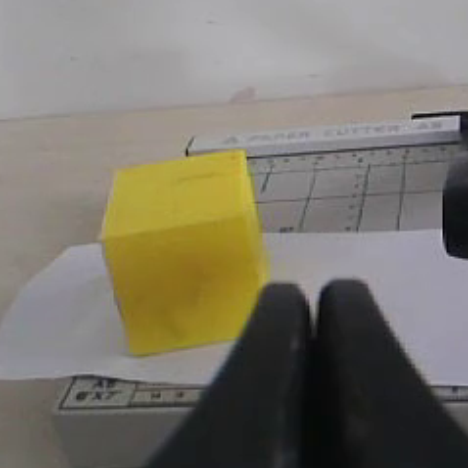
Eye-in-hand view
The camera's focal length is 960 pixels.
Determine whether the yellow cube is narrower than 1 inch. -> No.
